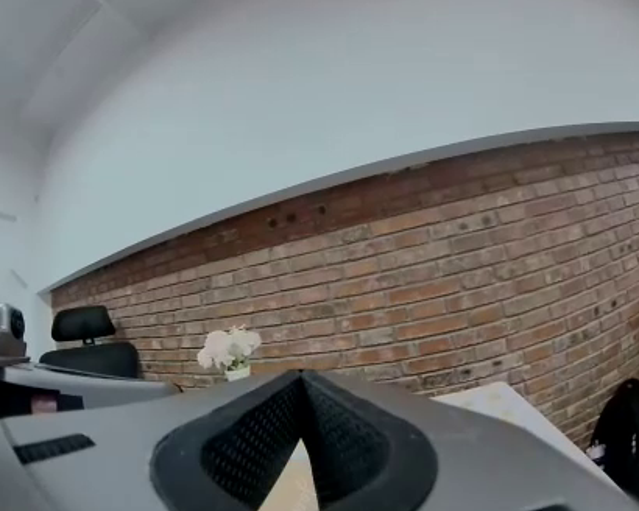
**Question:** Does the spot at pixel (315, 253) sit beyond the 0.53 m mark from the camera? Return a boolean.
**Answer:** True

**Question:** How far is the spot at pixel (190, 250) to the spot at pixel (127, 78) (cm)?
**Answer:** Roughly 142.1 cm in a straight line.

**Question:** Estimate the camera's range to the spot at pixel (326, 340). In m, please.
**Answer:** Estimated at 0.801 m.

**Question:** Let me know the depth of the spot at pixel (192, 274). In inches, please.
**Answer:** Close to 38.1 in.

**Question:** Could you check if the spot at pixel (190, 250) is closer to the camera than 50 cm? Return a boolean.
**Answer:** False

